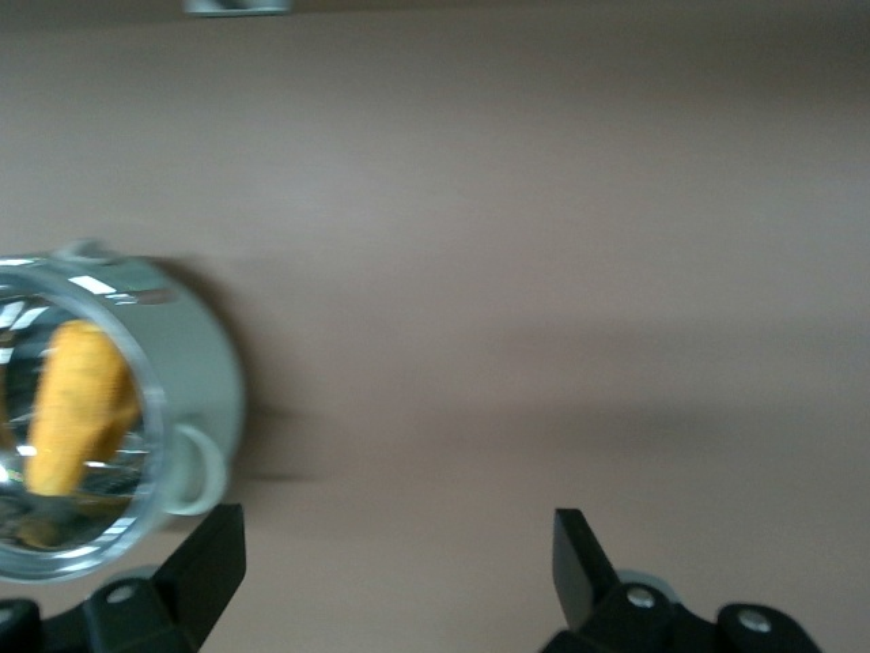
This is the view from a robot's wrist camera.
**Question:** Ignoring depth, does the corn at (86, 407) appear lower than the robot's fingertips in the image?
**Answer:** nope

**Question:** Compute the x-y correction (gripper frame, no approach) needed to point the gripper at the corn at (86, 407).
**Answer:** left: 26.9 cm and down: 3.3 cm

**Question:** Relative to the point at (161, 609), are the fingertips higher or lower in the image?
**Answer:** higher

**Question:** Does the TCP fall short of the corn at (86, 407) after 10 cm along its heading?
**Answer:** yep

